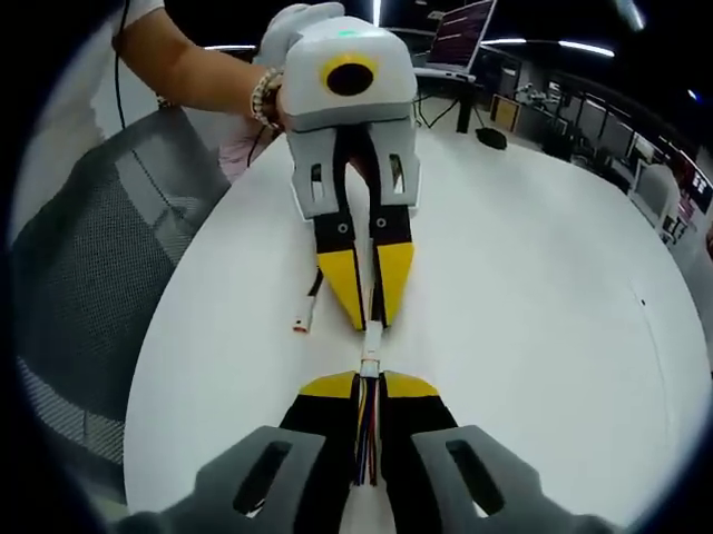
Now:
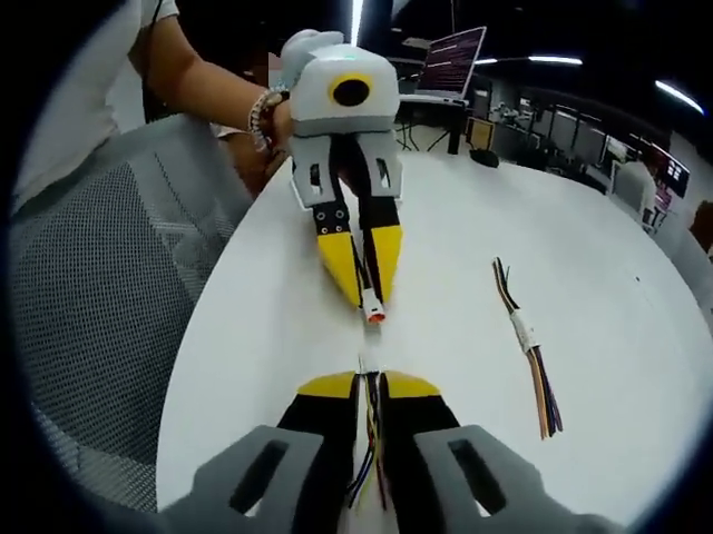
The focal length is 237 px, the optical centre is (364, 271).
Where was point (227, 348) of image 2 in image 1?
[178, 334]
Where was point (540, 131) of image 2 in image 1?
[568, 117]
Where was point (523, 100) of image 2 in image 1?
[551, 84]
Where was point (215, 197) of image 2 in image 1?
[194, 184]
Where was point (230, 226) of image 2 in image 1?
[208, 210]
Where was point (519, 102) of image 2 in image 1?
[548, 86]
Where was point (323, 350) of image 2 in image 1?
[243, 347]
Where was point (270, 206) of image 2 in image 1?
[244, 191]
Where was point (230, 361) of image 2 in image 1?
[178, 345]
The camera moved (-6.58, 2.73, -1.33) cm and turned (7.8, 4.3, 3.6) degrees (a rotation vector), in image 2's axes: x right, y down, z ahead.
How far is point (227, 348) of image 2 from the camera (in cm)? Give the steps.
Same point in image 1: (178, 334)
Lens distortion: too large to triangulate
Depth by eye ≈ 13.9 cm
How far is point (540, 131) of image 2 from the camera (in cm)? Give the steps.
Same point in image 1: (568, 117)
Lens distortion: too large to triangulate
Depth by eye ≈ 311.2 cm
